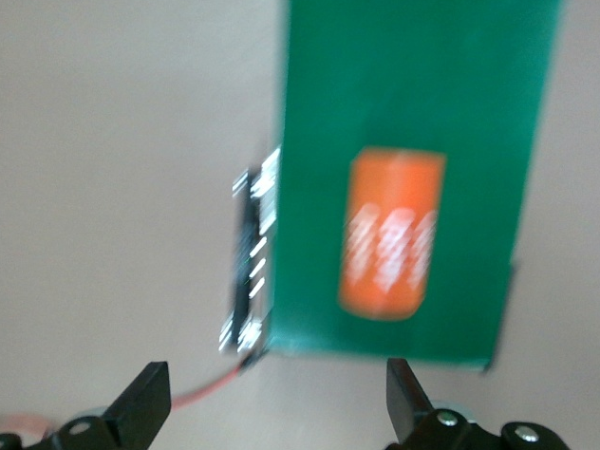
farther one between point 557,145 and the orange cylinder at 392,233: Point 557,145.
